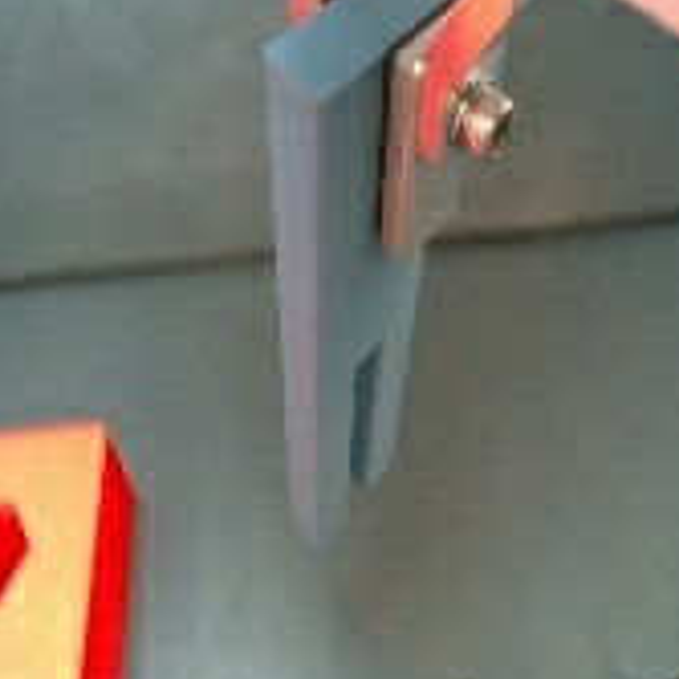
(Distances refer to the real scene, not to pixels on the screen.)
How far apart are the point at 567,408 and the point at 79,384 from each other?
0.27 metres

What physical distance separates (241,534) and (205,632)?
0.04 meters

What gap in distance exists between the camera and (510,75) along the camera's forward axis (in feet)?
1.23

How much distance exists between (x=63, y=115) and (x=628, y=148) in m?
0.34

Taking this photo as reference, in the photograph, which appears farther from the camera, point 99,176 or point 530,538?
point 99,176

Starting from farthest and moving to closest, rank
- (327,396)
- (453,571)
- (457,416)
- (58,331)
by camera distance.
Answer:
1. (58,331)
2. (457,416)
3. (453,571)
4. (327,396)

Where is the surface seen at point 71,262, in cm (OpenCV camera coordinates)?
(-15.9, -3.4, 37.5)

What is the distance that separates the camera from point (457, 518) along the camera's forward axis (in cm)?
31.4

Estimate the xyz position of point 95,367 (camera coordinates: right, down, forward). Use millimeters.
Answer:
(-135, 12, 353)

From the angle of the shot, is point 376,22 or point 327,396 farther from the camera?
point 327,396

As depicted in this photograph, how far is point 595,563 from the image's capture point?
0.995 ft

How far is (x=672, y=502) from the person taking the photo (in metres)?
0.32

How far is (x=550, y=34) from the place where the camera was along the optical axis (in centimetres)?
37.0

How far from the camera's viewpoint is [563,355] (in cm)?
35.7

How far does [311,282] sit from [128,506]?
7.73 inches

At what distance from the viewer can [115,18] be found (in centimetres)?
35.2

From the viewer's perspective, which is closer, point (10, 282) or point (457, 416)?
point (457, 416)

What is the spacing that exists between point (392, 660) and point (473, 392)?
0.383ft

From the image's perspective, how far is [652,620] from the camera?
0.29 m

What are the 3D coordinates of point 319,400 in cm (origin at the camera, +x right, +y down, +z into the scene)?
(-0.6, 1.3, 17.8)

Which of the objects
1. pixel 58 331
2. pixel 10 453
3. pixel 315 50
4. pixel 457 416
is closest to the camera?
pixel 315 50

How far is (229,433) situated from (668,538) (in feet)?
0.72

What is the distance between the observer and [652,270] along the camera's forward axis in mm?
384
